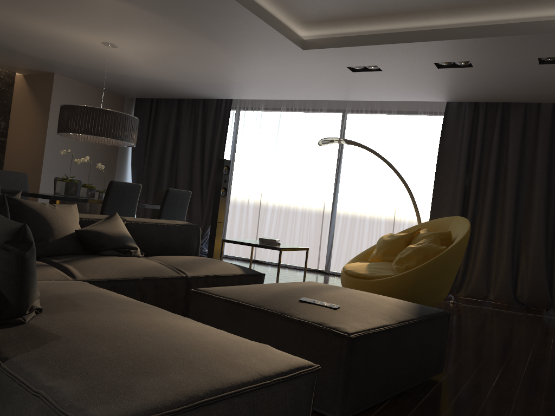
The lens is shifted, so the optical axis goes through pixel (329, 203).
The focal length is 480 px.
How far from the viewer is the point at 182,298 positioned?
290 cm

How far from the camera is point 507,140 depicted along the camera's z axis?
607 cm

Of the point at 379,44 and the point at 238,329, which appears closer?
the point at 238,329

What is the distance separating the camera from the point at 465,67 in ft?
15.8

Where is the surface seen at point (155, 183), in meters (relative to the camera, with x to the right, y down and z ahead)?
(-2.95, -0.34, 8.06)

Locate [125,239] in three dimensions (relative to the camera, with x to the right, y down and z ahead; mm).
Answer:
(-1342, 239, 3128)

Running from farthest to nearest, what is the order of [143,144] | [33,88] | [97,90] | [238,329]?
[143,144]
[97,90]
[33,88]
[238,329]

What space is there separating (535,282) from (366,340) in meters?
4.47

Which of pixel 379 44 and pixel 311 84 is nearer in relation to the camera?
pixel 379 44

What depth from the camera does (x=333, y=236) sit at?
715 cm

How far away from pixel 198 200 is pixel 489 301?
4.74 meters

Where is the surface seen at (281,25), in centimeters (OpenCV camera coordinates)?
(-45, -166, 444)

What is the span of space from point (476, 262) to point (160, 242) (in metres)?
4.01

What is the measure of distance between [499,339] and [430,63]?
2710mm

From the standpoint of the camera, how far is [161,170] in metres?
8.13

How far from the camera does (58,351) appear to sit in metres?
1.28

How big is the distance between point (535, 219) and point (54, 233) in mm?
5088

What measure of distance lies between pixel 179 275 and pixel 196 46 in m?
3.07

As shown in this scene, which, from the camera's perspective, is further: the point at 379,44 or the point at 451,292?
the point at 451,292

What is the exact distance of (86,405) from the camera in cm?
101

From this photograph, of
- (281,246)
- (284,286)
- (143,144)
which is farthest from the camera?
(143,144)

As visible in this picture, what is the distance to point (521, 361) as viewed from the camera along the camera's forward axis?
331 centimetres

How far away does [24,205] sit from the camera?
9.10 ft
